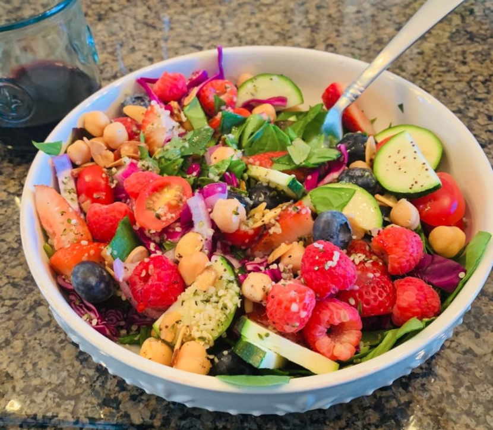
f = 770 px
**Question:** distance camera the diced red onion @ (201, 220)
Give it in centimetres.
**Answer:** 30.8

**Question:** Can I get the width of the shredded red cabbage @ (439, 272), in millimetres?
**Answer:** 12

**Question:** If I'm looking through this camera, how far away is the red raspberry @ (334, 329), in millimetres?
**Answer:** 283

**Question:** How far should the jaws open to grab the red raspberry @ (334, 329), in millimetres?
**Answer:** 21

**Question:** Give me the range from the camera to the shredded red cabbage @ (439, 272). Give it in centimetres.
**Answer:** 29.5

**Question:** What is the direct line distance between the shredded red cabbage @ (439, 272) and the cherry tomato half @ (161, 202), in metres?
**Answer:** 0.113

